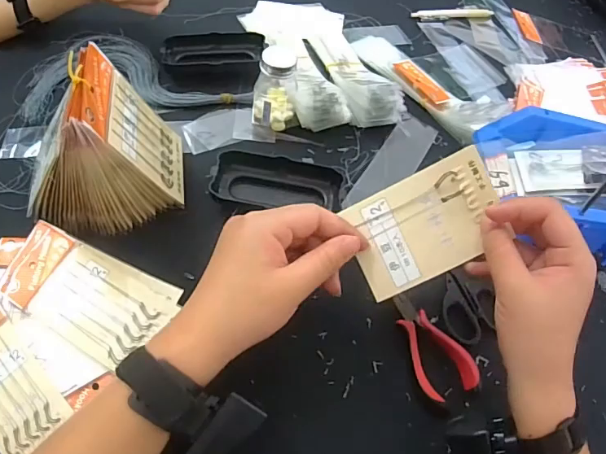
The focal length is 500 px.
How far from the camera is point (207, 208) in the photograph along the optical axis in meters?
0.418

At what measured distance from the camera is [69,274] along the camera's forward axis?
1.183 feet

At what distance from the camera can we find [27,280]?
35.0 centimetres

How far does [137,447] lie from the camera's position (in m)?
0.268

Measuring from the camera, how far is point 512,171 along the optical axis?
43.3 centimetres

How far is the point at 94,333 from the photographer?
1.130 feet

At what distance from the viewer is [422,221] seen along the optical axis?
33.9 cm

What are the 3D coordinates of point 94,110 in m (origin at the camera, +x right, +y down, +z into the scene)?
(-0.135, -0.078, 0.304)

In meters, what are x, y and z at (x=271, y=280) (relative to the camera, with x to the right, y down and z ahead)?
(-0.019, 0.032, 0.304)

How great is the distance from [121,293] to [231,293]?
0.118 meters

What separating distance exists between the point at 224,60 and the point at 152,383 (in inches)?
13.68

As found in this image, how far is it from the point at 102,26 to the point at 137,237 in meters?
0.293

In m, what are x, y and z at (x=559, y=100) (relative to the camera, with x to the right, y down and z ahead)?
(0.322, -0.157, 0.549)

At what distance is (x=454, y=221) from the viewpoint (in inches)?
13.14

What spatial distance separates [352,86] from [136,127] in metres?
0.220

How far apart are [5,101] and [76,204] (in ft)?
0.666

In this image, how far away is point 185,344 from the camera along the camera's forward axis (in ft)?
0.937
